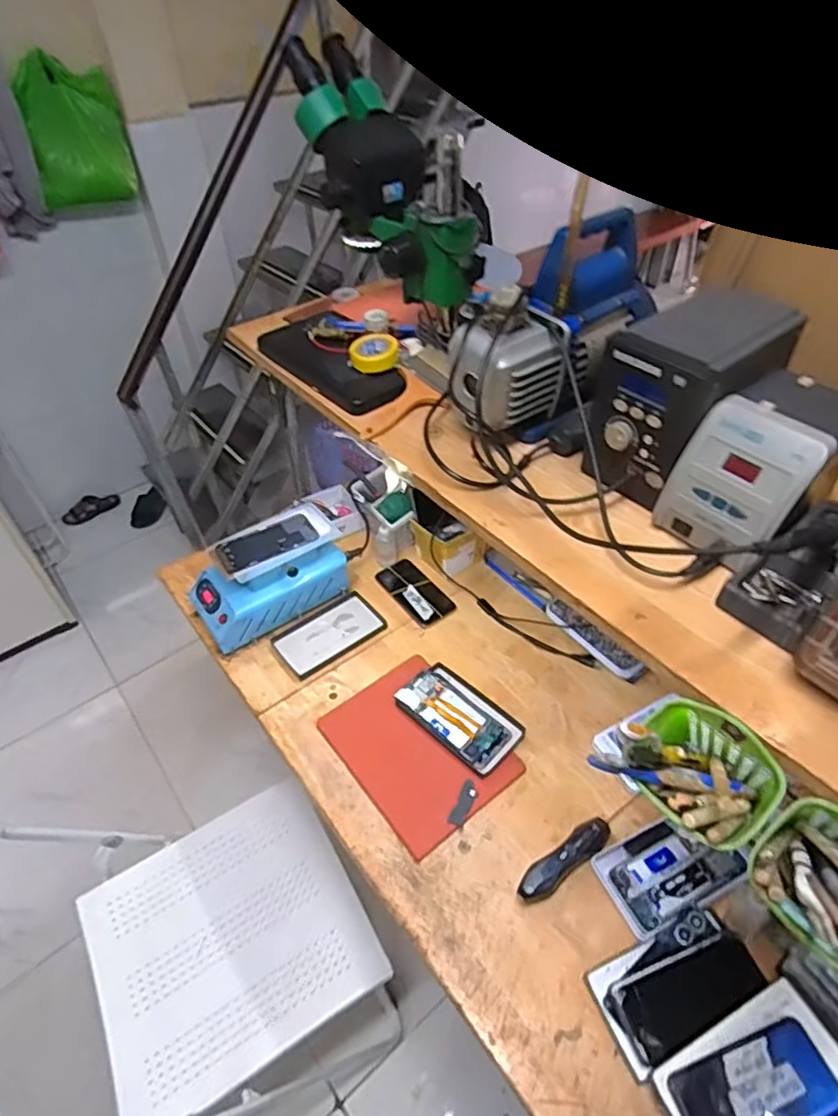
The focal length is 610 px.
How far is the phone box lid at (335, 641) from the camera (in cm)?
102.9
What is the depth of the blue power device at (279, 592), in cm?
104.2
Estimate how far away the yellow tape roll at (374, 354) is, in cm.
81.5
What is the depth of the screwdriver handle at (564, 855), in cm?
75.3
